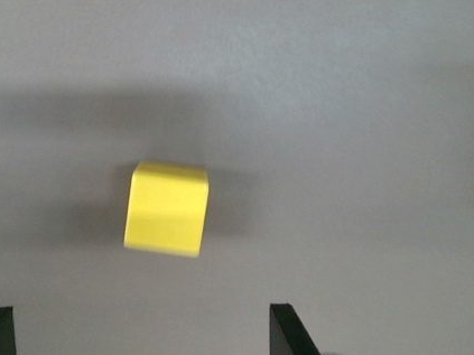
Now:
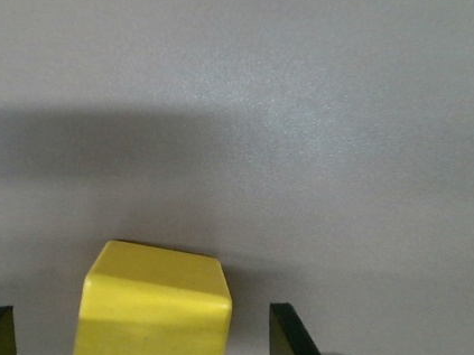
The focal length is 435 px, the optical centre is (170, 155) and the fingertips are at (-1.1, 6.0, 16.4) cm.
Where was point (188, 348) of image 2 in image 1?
[186, 210]
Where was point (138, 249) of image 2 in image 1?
[159, 162]
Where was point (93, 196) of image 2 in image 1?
[123, 139]
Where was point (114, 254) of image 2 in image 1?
[147, 164]
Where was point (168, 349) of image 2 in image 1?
[176, 211]
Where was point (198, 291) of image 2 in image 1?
[192, 182]
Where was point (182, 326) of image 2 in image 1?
[183, 199]
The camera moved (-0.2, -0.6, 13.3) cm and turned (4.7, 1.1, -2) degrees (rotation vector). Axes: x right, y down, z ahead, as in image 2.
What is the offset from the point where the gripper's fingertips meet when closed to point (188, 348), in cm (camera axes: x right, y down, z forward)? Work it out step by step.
In image 1: (186, 210)
Lens distortion: small
With the camera's turn undone = (186, 210) rotated by (-4.7, -1.1, 2) degrees = (175, 247)
Shift in y = 247 − 348 = -101 px
Pixels from centre = 247 − 155 = 92 px
Depth = (focal length × move down − pixels from centre × move ahead) / shift = (435 × (-0.6) − 92 × 13.3) / (-101) = (-261 − 1223.6) / (-101) = -1484.6 / (-101) = 14.7 cm
Right of the camera = (x − centre x) × depth / focal length = (188 − 170) × 14.7 / 435 = 0.6 cm
Down from the camera = (y − centre y) × depth / focal length = (348 − 155) × 14.7 / 435 = 6.5 cm
Offset = (right, down, depth) − fingertips = (0.6, 6.5, 14.7) − (-1.1, 6.0, 16.4) = (1.7, 0.5, -1.7) cm
Between the fingers? yes
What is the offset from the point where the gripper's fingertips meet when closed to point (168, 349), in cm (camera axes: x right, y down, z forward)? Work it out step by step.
In image 1: (176, 211)
Lens distortion: small
With the camera's turn undone = (176, 211) rotated by (-4.7, -1.1, 2) degrees = (165, 248)
Shift in y = 248 − 349 = -101 px
Pixels from centre = 248 − 155 = 93 px
Depth = (focal length × move down − pixels from centre × move ahead) / shift = (435 × (-0.6) − 93 × 13.3) / (-101) = (-261 − 1236.9) / (-101) = -1497.9 / (-101) = 14.8 cm
Right of the camera = (x − centre x) × depth / focal length = (168 − 170) × 14.8 / 435 = -0.1 cm
Down from the camera = (y − centre y) × depth / focal length = (349 − 155) × 14.8 / 435 = 6.6 cm
Offset = (right, down, depth) − fingertips = (-0.1, 6.6, 14.8) − (-1.1, 6.0, 16.4) = (1.0, 0.6, -1.6) cm
Between the fingers? yes
